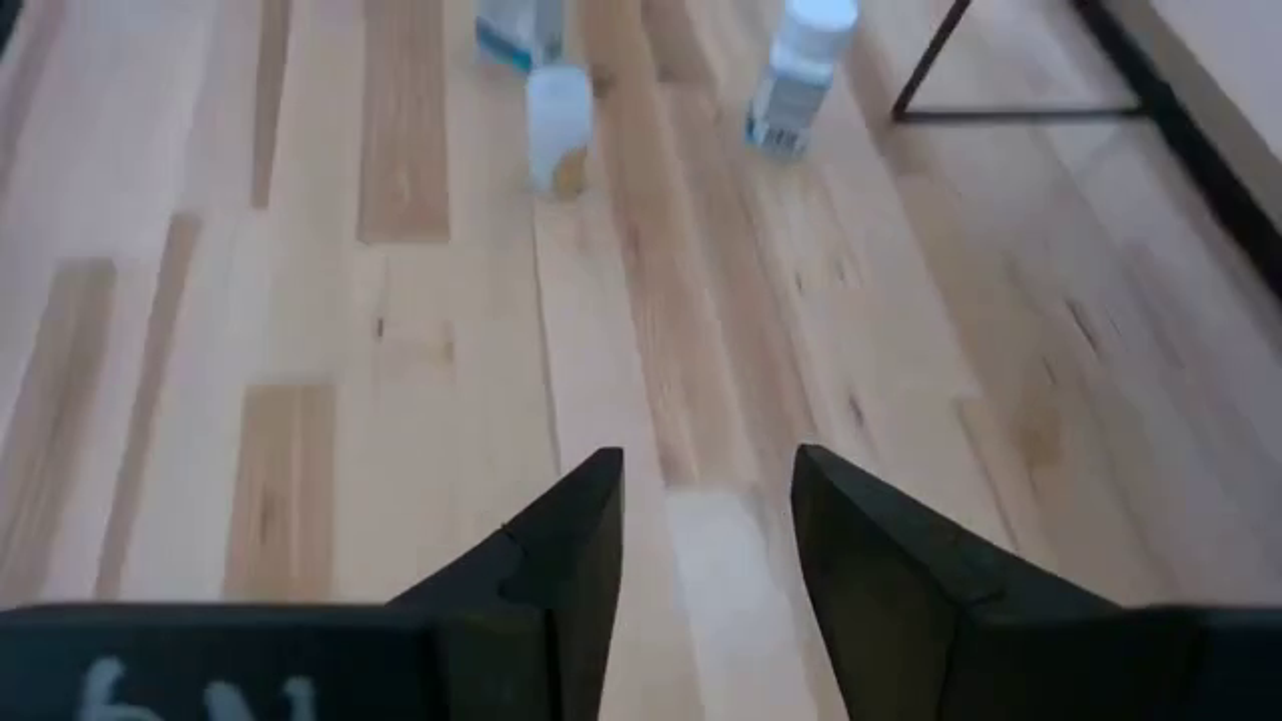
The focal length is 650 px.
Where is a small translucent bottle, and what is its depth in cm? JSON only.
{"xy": [816, 39], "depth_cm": 33.1}
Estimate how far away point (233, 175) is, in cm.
33.8
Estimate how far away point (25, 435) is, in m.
0.262
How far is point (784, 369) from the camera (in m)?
0.326
